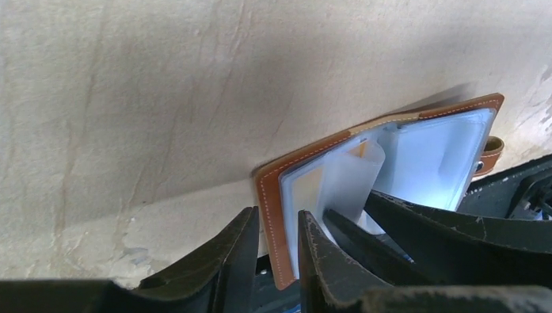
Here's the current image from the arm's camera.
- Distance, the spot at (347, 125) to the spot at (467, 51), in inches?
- about 3.4 in
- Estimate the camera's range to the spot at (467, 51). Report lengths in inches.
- about 7.5 in
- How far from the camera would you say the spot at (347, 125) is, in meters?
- about 0.178 m
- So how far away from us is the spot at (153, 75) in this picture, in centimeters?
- about 11.7 cm
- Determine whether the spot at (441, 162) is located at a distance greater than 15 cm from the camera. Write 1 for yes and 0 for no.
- 1
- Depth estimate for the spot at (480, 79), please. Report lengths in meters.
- about 0.212 m
